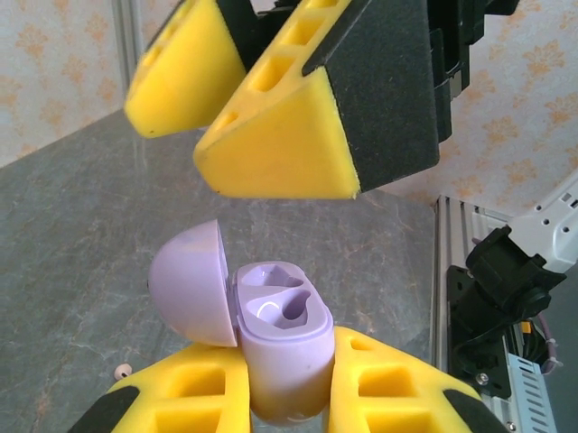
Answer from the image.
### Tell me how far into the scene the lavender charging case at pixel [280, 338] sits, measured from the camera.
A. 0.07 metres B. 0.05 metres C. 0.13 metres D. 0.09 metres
A

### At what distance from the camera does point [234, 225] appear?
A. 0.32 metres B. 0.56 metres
B

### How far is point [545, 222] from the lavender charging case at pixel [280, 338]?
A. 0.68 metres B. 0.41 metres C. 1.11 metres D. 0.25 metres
B

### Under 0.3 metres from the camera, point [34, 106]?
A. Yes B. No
B

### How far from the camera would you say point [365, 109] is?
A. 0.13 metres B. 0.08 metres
B

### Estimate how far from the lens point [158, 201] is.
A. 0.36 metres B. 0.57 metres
B

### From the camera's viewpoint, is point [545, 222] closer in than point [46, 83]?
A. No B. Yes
B

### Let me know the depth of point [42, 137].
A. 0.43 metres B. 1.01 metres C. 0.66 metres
C

